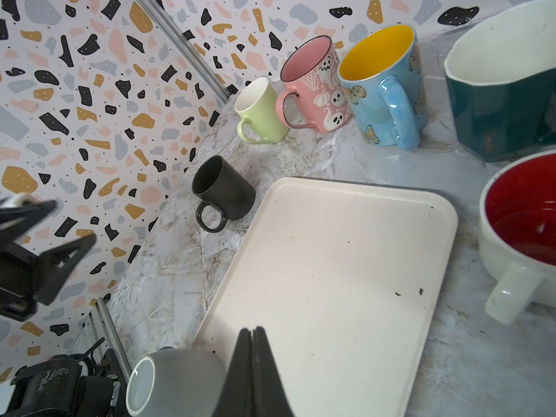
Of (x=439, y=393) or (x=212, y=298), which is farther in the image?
(x=212, y=298)

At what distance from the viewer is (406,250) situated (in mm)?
277

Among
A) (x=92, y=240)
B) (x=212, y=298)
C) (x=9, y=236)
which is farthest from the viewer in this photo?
(x=212, y=298)

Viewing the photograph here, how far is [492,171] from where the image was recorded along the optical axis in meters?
0.275

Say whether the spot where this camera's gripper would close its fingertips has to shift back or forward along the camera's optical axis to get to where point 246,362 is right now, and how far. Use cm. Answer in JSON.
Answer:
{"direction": "back", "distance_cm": 2.1}

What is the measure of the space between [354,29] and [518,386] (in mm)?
542

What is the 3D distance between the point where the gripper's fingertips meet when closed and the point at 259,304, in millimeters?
259

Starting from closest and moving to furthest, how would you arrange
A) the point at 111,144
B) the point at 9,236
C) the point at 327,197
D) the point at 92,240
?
1. the point at 9,236
2. the point at 92,240
3. the point at 327,197
4. the point at 111,144

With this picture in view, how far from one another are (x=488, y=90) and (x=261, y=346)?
0.246m

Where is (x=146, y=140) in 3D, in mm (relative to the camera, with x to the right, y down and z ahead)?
(-401, -194, 668)

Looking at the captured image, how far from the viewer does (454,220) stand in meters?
0.259

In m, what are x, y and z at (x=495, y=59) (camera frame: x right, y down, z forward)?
(0.198, -0.129, 0.239)

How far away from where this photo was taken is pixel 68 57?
0.514 m

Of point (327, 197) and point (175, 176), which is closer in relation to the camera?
point (327, 197)

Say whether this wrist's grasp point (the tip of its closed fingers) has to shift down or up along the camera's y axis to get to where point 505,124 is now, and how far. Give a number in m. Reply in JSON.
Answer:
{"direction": "up", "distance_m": 0.117}

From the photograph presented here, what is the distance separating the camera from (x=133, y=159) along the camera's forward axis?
2.133 feet

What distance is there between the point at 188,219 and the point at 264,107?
30.9 centimetres

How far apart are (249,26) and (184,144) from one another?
0.376 m

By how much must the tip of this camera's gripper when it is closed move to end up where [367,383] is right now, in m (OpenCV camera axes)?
(0.096, 0.108, 0.144)

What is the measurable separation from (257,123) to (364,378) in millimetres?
397

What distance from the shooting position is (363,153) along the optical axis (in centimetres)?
37.4

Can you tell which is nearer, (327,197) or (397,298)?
(397,298)

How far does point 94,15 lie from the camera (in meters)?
0.536

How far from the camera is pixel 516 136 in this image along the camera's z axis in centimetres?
23.1

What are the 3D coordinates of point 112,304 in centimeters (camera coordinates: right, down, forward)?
(-43.4, 23.6, 56.8)

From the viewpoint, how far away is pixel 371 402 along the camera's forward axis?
230mm

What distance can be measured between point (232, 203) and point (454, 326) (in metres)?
0.329
